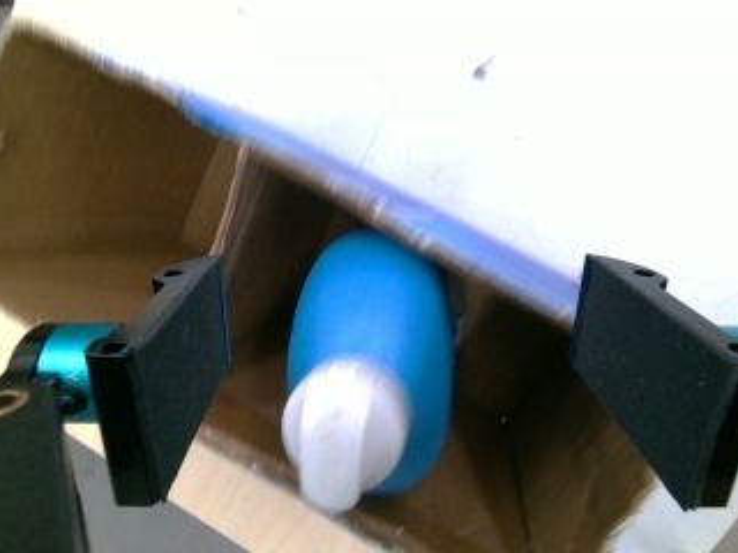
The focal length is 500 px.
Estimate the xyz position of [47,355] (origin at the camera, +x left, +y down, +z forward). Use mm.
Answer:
(50, 12, 76)

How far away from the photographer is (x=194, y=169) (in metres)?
0.32

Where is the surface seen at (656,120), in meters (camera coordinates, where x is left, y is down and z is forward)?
(-0.156, -0.085, 0.275)

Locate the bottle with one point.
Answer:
[370,330]

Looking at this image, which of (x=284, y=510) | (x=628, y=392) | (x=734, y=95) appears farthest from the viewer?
(x=284, y=510)

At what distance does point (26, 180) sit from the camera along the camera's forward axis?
20.2 centimetres

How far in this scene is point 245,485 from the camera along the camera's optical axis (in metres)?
0.37

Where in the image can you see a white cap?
[340,445]

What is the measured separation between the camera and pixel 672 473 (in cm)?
7.6

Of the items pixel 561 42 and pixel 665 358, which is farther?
pixel 561 42

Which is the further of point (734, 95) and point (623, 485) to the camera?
point (734, 95)

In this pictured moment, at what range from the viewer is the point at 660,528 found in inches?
12.06

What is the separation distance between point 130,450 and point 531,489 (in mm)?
213

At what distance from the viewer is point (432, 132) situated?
0.30m

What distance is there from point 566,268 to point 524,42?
13.1cm

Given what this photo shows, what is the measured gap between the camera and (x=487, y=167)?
296mm

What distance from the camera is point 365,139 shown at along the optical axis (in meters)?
0.31
